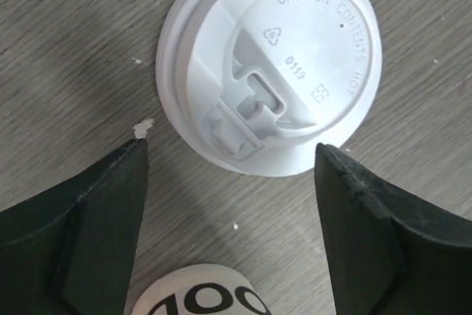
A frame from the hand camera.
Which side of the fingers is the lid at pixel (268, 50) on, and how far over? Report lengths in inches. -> Right by 0.5 inches
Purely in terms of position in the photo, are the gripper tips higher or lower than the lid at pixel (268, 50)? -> Lower
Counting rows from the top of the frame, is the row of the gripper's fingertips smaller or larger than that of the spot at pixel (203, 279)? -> Smaller
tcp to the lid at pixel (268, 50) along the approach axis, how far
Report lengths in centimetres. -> 3.1 centimetres
